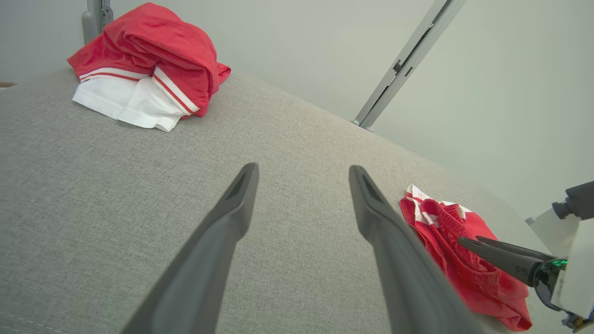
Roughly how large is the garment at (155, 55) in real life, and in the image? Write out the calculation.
Real size ≈ 13.8 cm
Edge pixels: (117, 118), (178, 17)
Size in the image = √((178 - 117)² + (118 - 17)²) = 118 px
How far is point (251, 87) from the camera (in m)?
0.445
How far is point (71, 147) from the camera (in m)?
0.214
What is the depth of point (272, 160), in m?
0.309
